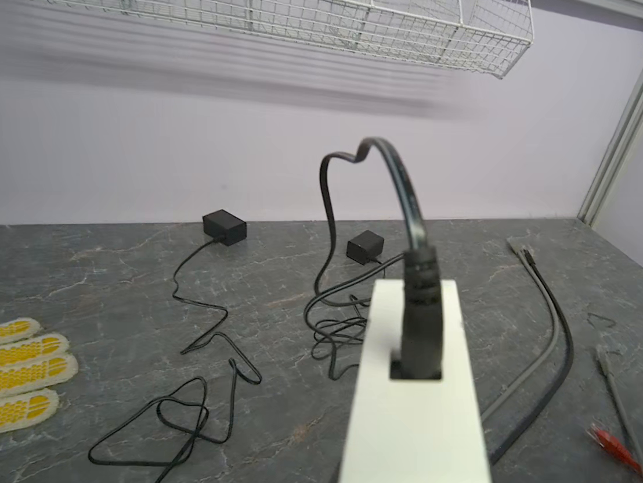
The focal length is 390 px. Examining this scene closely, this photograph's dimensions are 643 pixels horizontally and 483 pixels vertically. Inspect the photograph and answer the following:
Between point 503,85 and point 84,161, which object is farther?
point 503,85

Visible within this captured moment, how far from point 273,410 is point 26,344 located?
23.4cm

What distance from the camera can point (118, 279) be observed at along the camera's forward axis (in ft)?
1.694

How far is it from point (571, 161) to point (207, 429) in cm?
81.9

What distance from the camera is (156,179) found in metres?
0.624

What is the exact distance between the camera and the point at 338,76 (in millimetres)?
609

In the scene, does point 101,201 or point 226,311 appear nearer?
point 226,311

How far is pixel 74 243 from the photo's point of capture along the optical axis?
571 mm

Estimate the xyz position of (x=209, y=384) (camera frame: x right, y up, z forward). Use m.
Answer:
(-0.101, -0.128, 0.399)

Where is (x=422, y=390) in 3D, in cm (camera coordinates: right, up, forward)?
(1.8, -2.5, 6.7)

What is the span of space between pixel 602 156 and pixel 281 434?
856 mm

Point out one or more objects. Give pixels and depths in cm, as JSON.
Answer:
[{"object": "ribbed black plug", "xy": [421, 306], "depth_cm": 6.7}, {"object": "smooth white plastic switch", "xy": [412, 457], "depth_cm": 5.7}]

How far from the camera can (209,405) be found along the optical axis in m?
0.380

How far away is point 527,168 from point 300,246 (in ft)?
1.636

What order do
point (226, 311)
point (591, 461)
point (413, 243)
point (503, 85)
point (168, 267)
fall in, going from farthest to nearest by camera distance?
1. point (503, 85)
2. point (168, 267)
3. point (226, 311)
4. point (591, 461)
5. point (413, 243)

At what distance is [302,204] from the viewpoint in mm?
685

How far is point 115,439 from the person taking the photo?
353mm

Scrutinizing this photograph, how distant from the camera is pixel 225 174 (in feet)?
2.099
